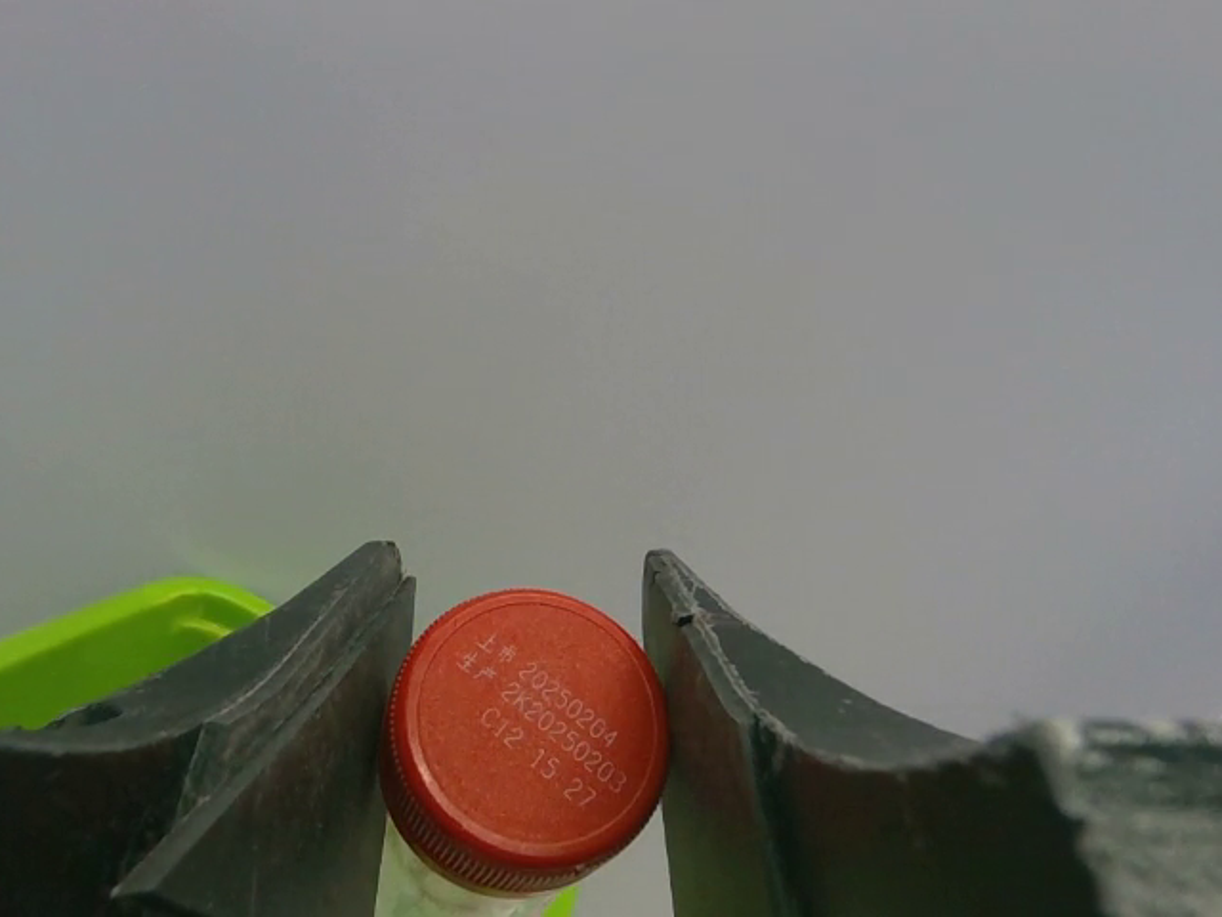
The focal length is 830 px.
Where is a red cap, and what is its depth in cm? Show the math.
Location: (524, 763)
Endpoints: (386, 742), (667, 742)
Size in pixels = 667 − 386 = 281 px
Actual size ≈ 3.5 cm
Distance from the camera = focal length × actual size / size in pixels = 830 × 3.5 / 281 = 10.3 cm
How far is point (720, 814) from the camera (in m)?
0.07
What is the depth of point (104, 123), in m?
0.45
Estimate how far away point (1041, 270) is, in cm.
55.9
